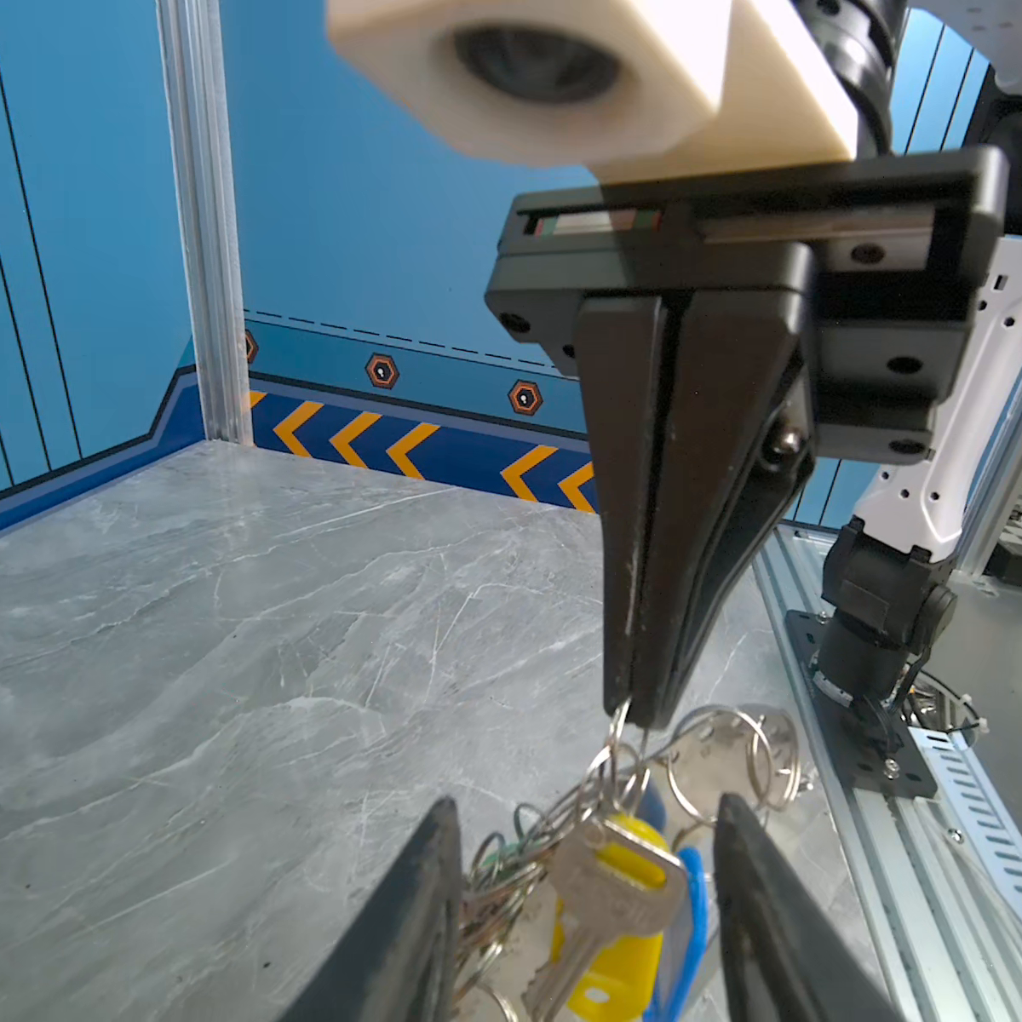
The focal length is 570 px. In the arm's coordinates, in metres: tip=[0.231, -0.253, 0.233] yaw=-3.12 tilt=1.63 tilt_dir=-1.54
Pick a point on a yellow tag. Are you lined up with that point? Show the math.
Yellow tag: pixel (622, 977)
Where the gripper would land if lowered vertically: (583, 831)
Gap right in the image ≈ 0.015 m
Gap up in the image ≈ 0.008 m (as if seen from straight overhead; perspective puts the point's pixel below the landing spot)
Image right, in the arm's axes = (cos(yaw), sin(yaw)) = (cos(-3.12), sin(-3.12)) = (-1.000, -0.022)
Image up, in the arm's axes = (-sin(yaw), cos(yaw)) = (0.022, -1.000)
Move = gap right × image right + gap up × image up = 0.015 × (-1.000, -0.022) + 0.008 × (0.022, -1.000) = (-0.015, -0.008) m
Target = tip + move = (0.231, -0.253) + (-0.015, -0.008) = (0.216, -0.261) m
Distance to move = √((-0.015)² + (-0.008)²) = 0.017 m
Lined up (within 0.02 m)? 0.017 < 0.02, so yes
